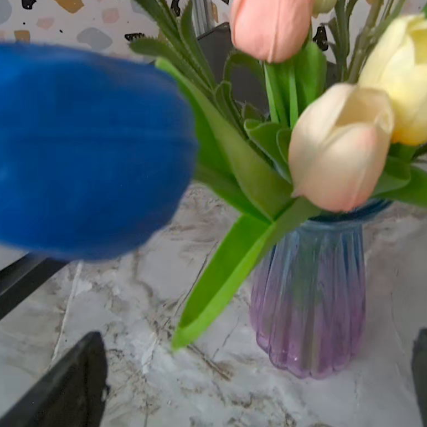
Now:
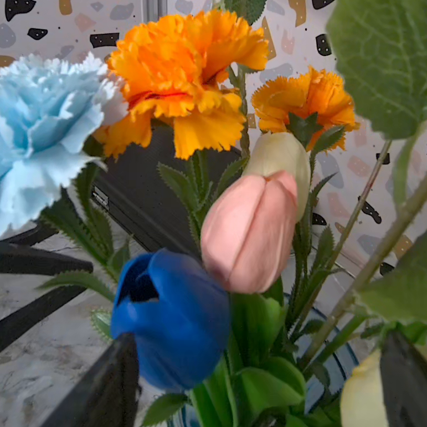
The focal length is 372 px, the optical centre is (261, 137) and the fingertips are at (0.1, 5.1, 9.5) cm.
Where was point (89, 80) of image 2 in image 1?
out of view
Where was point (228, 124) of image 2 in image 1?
out of view
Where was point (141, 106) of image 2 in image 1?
out of view
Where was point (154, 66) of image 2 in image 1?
out of view
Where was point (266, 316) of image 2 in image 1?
[307, 71]
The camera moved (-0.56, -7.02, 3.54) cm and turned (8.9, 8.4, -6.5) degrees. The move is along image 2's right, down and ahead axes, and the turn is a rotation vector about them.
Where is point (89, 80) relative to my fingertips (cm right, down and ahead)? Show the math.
Match in image 1: out of view, so can't triangulate
Depth by eye: about 11.4 cm
Right of the camera: about -5.2 cm
Down from the camera: about -1.6 cm
From the fingertips = (right, down, depth) - fingertips = (-5.2, -1.6, 11.4) - (0.1, 5.1, 9.5) = (-5.3, -6.7, 1.9) cm
Between the fingers? no
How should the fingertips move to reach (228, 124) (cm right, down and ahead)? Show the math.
Match in image 1: out of view, so can't triangulate
Depth by eye: about 13.1 cm
Right of the camera = (x - centre x) * depth / focal length = (228 - 261) * 13.1 / 372 = -1.2 cm
Down from the camera = (y - centre y) * depth / focal length = (124 - 137) * 13.1 / 372 = -0.5 cm
From the fingertips = (right, down, depth) - fingertips = (-1.2, -0.5, 13.1) - (0.1, 5.1, 9.5) = (-1.3, -5.6, 3.6) cm
Between the fingers? no
